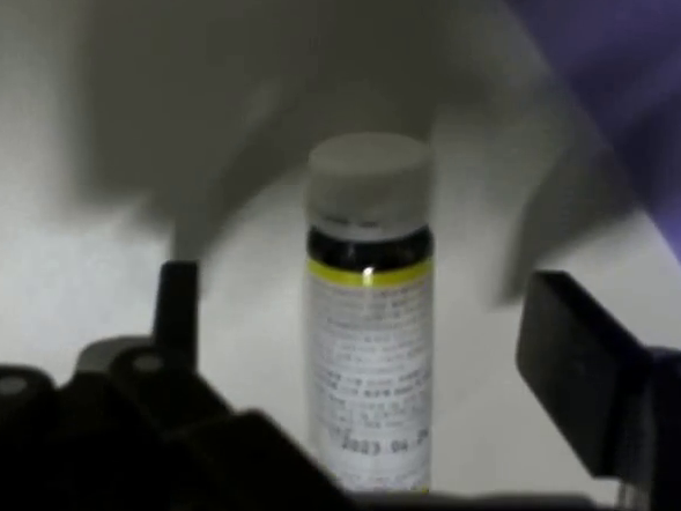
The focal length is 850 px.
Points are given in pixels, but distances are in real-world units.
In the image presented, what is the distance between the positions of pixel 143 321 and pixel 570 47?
10.1 centimetres

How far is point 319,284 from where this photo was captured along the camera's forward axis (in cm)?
16.2

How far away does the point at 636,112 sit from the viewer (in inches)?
6.97

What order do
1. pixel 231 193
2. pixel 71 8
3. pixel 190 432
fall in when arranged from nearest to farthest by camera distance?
pixel 190 432 < pixel 71 8 < pixel 231 193

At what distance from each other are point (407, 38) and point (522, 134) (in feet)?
0.103

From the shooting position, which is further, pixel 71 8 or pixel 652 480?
pixel 71 8

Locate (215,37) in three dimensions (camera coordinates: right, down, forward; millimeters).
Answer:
(-23, -40, 154)

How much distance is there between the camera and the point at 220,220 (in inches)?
6.71

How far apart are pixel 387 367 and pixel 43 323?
0.072m

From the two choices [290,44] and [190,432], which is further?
[290,44]

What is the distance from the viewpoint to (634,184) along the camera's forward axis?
7.26 inches

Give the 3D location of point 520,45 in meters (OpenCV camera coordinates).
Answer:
(0.034, -0.040, 0.167)

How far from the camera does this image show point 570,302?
154mm

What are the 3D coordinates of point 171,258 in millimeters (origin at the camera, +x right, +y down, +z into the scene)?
(-35, 1, 172)

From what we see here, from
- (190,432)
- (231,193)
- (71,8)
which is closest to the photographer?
(190,432)

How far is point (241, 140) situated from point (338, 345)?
0.144 ft

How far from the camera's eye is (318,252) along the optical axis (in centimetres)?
16.0

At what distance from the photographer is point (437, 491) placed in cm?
21.1

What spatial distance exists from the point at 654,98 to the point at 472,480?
0.318ft

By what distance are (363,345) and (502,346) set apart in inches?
1.81

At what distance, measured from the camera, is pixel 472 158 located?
0.175 metres

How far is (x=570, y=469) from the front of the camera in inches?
8.52
